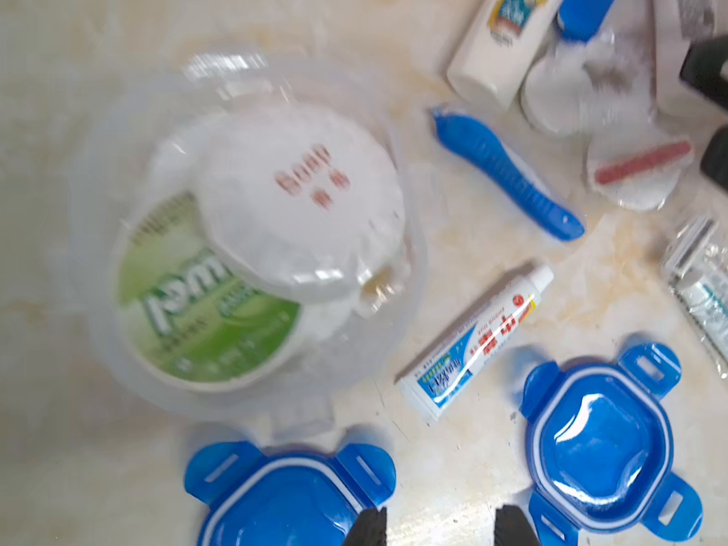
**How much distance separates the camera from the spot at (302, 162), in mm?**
About 97 millimeters from the camera.

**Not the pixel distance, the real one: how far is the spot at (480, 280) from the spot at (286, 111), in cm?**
Looks like 16.7 centimeters.

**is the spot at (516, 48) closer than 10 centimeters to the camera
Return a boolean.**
False

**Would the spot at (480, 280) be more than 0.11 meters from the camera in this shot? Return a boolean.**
True

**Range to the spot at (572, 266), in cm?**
Somewhere near 24.1 centimeters.

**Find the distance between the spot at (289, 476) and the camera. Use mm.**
Around 221 millimeters.

